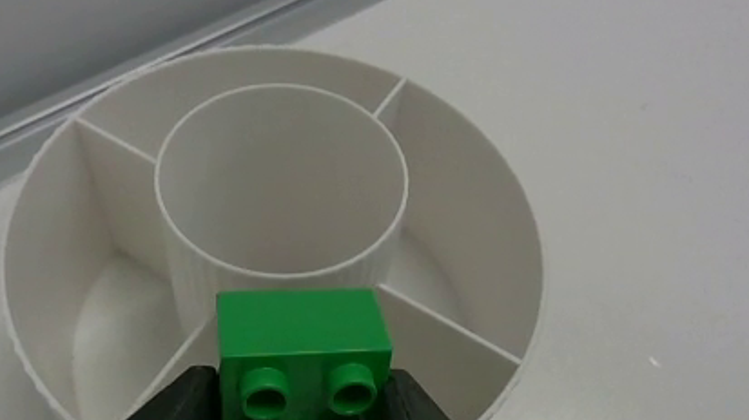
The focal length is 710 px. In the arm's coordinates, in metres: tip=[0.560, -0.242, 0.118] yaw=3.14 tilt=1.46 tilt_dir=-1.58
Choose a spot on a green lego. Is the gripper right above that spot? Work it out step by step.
Green lego: at (305, 350)
Spot straight below the gripper: (296, 385)
Gap right in the picture ≈ 0.001 m
Gap up in the picture ≈ -0.004 m
Picture right, in the arm's axes = (cos(yaw), sin(yaw)) = (cos(3.14), sin(3.14)) = (-1.000, 0.002)
Picture up, in the arm's axes = (-sin(yaw), cos(yaw)) = (-0.002, -1.000)
Move = gap right × picture right + gap up × picture up = 0.001 × (-1.000, 0.002) + (-0.004) × (-0.002, -1.000) = (-0.001, 0.004) m
Goal = tip + move = (0.560, -0.242) + (-0.001, 0.004) = (0.559, -0.238) m
Distance to move = √((-0.001)² + 0.004²) = 0.004 m
Lined up (within 0.02 m)? 0.004 < 0.02, so yes
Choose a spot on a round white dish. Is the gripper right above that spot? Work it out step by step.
Round white dish: at (501, 227)
Spot straight below the gripper: (296, 385)
Gap right in the picture ≈ 0.060 m
Gap up in the picture ≈ 0.067 m
Picture right, in the arm's axes = (cos(yaw), sin(yaw)) = (cos(3.14), sin(3.14)) = (-1.000, 0.002)
Picture up, in the arm's axes = (-sin(yaw), cos(yaw)) = (-0.002, -1.000)
Move = gap right × picture right + gap up × picture up = 0.060 × (-1.000, 0.002) + 0.067 × (-0.002, -1.000) = (-0.060, -0.067) m
Goal = tip + move = (0.560, -0.242) + (-0.060, -0.067) = (0.500, -0.309) m
Distance to move = √((-0.060)² + (-0.067)²) = 0.090 m
Lined up (within 0.02 m)? 0.090 ≥ 0.02, so no
